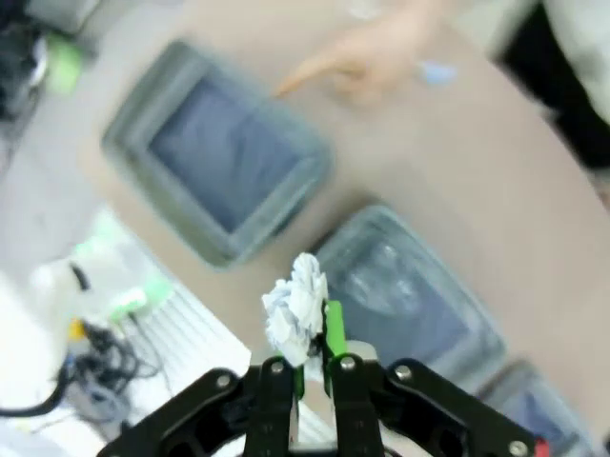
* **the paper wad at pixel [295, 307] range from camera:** 0.13 m
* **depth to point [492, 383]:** 0.48 m
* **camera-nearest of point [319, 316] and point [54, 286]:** Point [319, 316]
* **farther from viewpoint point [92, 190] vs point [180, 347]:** Point [92, 190]
